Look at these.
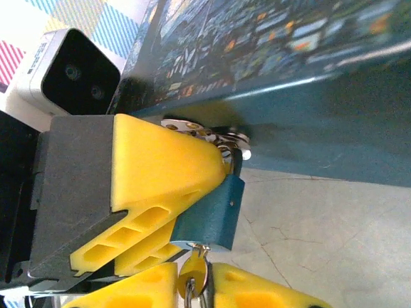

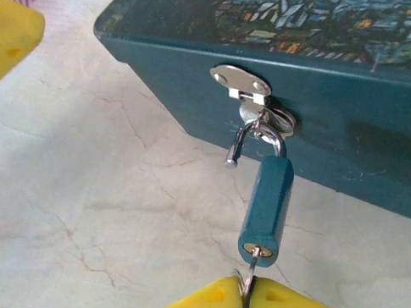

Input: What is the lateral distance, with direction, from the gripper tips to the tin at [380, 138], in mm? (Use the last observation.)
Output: right by 36
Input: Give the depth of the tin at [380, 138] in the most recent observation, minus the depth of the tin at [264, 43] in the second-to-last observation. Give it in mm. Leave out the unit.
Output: 25
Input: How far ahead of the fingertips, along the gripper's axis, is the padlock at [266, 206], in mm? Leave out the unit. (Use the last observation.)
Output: 7
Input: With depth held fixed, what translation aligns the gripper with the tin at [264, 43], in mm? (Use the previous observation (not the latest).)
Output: right by 15 and up by 71
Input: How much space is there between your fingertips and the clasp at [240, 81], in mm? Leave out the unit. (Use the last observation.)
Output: 63
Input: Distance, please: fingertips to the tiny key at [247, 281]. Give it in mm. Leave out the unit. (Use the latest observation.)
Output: 10
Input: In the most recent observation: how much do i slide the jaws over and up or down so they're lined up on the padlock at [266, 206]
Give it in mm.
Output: right by 5 and up by 26
